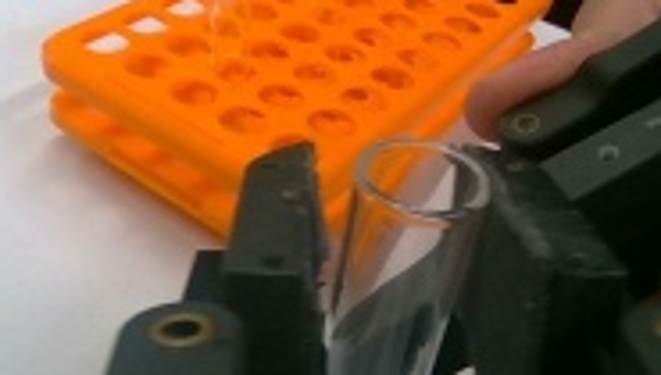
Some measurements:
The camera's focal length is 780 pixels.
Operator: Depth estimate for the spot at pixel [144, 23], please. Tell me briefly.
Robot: Around 0.318 meters.
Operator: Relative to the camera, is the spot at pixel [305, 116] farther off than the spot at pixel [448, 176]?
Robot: Yes
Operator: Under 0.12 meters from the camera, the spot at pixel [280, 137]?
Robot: No
